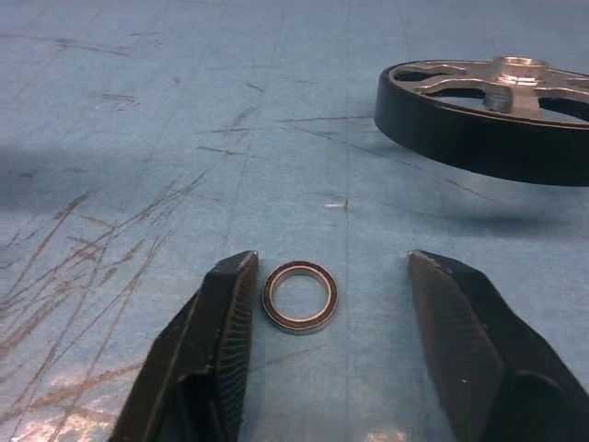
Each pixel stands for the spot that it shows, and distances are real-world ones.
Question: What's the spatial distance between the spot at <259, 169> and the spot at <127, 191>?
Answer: 5 cm

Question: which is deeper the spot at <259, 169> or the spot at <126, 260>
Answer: The spot at <259, 169>

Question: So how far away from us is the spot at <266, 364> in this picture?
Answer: 9 cm

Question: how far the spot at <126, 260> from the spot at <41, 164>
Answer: 6 cm

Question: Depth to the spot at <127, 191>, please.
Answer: 13 cm

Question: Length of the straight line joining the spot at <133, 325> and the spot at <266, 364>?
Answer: 4 cm

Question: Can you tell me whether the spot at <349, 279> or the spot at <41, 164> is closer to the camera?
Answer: The spot at <349, 279>

